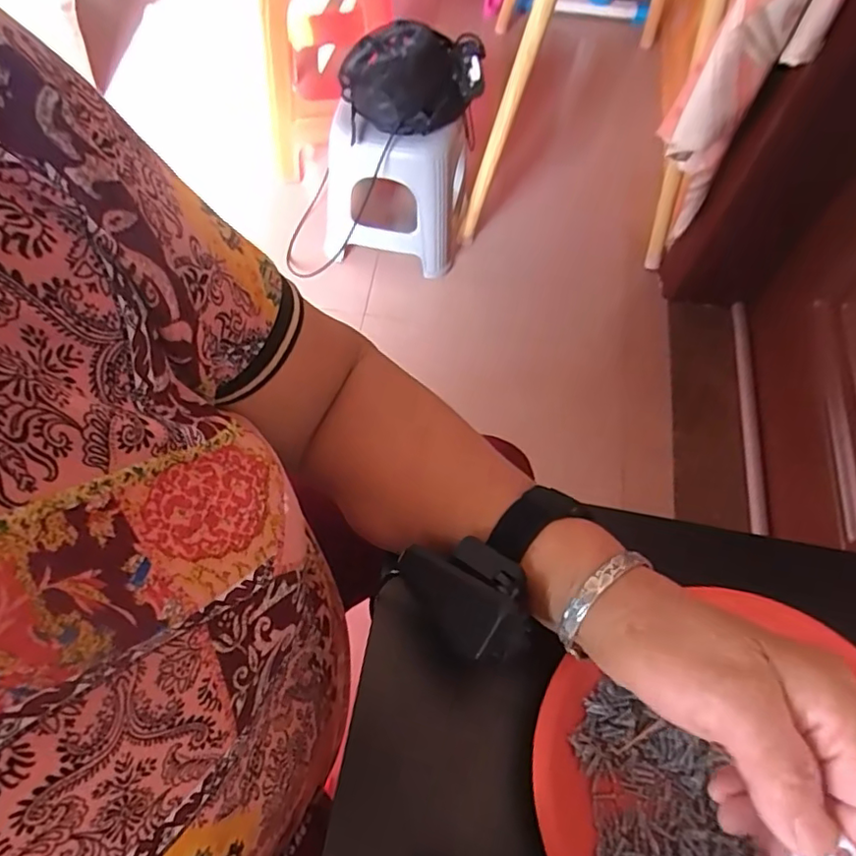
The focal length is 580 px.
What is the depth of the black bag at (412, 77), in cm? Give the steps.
Endpoints: (339, 77), (484, 77)
Actual size ≈ 28.5 cm
Size in the image = 484 − 339 = 145 px
Distance = focal length × actual size / size in the image = 580 × 28.5 / 145 = 114.0 cm
